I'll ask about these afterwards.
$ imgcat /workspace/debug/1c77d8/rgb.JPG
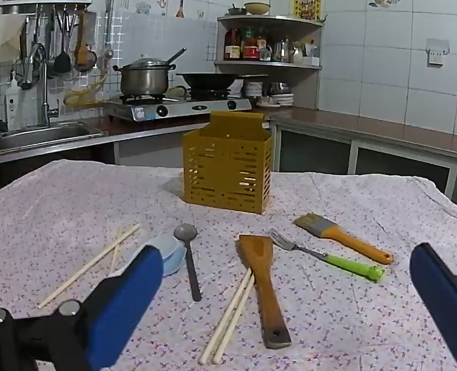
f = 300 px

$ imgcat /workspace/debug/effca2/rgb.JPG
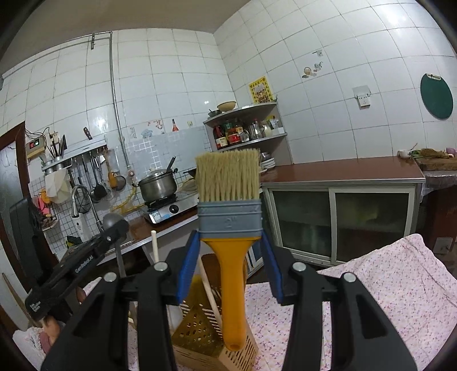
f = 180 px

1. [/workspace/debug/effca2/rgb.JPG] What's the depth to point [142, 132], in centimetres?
approx. 129.3 cm
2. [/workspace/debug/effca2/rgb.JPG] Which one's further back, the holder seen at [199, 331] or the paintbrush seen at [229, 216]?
the holder
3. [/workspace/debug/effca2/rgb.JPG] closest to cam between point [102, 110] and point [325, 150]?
point [102, 110]
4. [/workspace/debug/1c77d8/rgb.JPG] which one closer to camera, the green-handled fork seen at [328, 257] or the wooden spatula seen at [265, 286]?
the wooden spatula
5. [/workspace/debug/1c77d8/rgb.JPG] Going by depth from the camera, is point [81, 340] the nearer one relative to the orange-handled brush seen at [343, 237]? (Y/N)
Y
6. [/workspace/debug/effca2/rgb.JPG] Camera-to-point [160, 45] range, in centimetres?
approx. 131.1 cm
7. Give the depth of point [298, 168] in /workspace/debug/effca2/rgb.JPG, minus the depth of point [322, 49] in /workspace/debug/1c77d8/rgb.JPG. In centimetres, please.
-49.6 cm
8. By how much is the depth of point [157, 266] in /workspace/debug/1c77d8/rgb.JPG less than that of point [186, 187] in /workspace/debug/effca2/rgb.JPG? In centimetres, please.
131.4 cm
